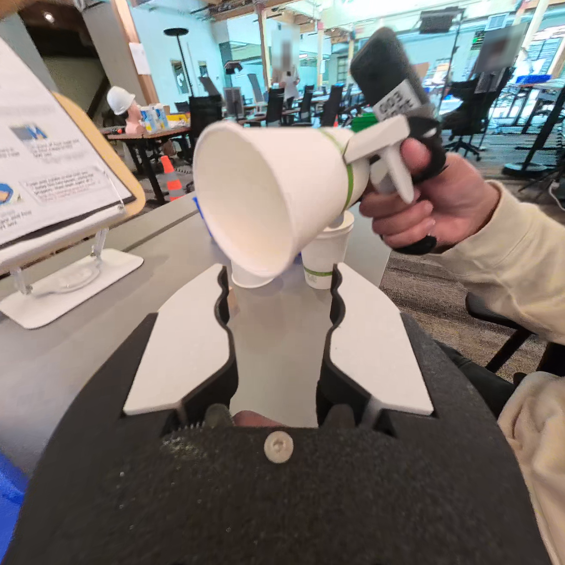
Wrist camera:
Which is the more faraway one, the surface at [436, 38] or the surface at [451, 248]?
Answer: The surface at [436, 38]
Where along the depth axis is the surface at [288, 122], counting from the camera?
Answer: 170 inches
How far back from the surface at [174, 374] is the surface at [21, 216] along the optical axis?
Answer: 11 inches
How far is the surface at [3, 333] from me, looking through this camera?
Answer: 16 inches
